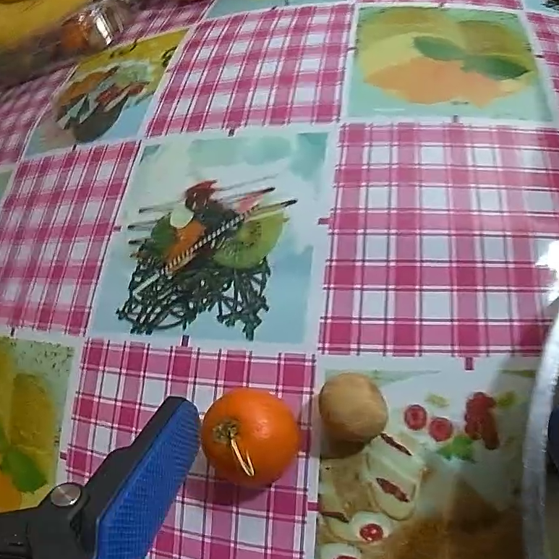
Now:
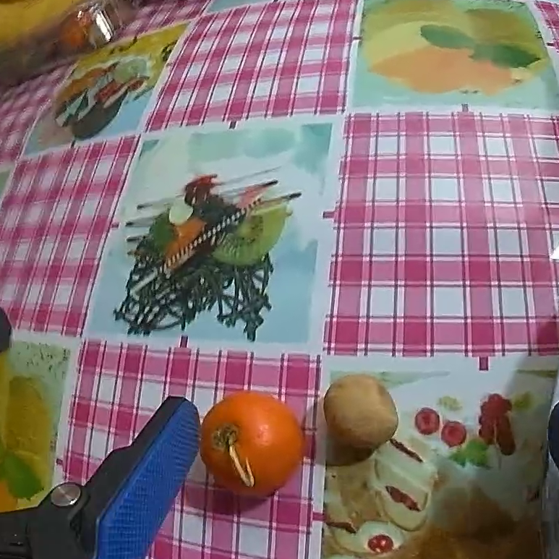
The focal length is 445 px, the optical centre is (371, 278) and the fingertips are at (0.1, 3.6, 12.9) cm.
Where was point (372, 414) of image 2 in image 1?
[364, 410]
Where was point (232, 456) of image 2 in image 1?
[233, 448]
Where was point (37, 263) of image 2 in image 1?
[40, 264]
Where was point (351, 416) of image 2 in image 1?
[345, 412]
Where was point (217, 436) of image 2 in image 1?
[218, 430]
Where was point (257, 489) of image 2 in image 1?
[257, 479]
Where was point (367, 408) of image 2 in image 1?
[359, 405]
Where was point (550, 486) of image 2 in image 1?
[529, 480]
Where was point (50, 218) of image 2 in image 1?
[52, 220]
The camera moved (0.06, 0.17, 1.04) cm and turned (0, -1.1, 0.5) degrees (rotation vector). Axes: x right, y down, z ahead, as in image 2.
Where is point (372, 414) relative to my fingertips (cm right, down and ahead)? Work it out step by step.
Same point in image 1: (364, 410)
Lens distortion: small
Without the rotation = (364, 410) rotated by (0, 1.1, -0.5) degrees = (374, 410)
Disparity in y = 410 - 414 = -4 px, too small to triangulate
Depth by eye ~ 14.0 cm
Right of the camera = (x - centre x) * depth / focal length = (372 - 371) * 14.0 / 445 = 0.0 cm
Down from the camera = (y - centre y) * depth / focal length = (414 - 278) * 14.0 / 445 = 4.3 cm
From the fingertips = (right, down, depth) - fingertips = (0.0, 4.3, 14.0) - (0.1, 3.6, 12.9) = (-0.1, 0.7, 1.1) cm
Would the fingertips close on that exact spot? maybe
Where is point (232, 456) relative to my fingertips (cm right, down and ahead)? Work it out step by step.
Same point in image 1: (233, 448)
Lens distortion: large, but it mostly cancels out here
Without the rotation = (233, 448) rotated by (0, 1.1, -0.5) degrees = (244, 448)
Disparity in x = 244 - 232 = 12 px
Pixels from centre = 244 - 371 = -127 px
Depth = (focal length * move right - pixels from centre * move ahead) / disparity = (445 * 0.06 - (-127) * 1.04) / 12 = (26.7 - (-132.08)) / 12 = 158.78 / 12 = 13.2 cm
Right of the camera ~ -4.5 cm
Down from the camera ~ 5.8 cm
From the fingertips = (right, down, depth) - fingertips = (-4.5, 5.8, 13.2) - (0.1, 3.6, 12.9) = (-4.6, 2.2, 0.3) cm
Would the fingertips close on that exact spot? no
